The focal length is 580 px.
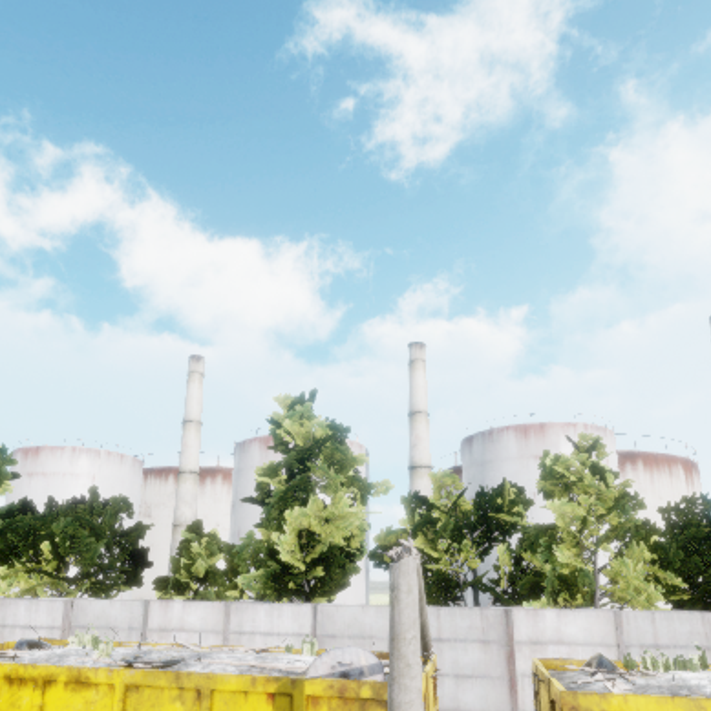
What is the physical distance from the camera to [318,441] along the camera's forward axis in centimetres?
2072

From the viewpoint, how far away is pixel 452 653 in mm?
15996

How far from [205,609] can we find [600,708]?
12.8 metres

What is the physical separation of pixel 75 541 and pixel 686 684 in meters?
21.1

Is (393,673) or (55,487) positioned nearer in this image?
(393,673)

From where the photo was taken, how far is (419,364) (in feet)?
171

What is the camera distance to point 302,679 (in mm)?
9911

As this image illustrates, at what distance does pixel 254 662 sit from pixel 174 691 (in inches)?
70.8

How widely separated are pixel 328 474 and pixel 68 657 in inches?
450

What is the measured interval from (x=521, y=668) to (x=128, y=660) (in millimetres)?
10682

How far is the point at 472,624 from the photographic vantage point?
16.2 metres

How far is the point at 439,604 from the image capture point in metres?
20.4

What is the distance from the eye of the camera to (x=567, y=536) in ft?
60.6

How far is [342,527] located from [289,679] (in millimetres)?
8315

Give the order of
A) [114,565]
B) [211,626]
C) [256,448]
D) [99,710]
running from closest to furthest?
[99,710]
[211,626]
[114,565]
[256,448]

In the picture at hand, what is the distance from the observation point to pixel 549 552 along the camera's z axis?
18900 mm

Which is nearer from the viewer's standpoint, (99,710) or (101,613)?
(99,710)

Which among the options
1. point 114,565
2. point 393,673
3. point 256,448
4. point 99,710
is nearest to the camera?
point 393,673

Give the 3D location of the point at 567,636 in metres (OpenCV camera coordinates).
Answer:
(5.94, 8.02, 15.76)

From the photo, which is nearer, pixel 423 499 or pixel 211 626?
pixel 211 626

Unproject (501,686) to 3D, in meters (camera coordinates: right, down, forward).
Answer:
(4.10, 9.40, 15.49)

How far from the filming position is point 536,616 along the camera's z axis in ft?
52.8

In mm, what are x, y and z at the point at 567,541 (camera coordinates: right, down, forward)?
(6769, 6131, 18414)
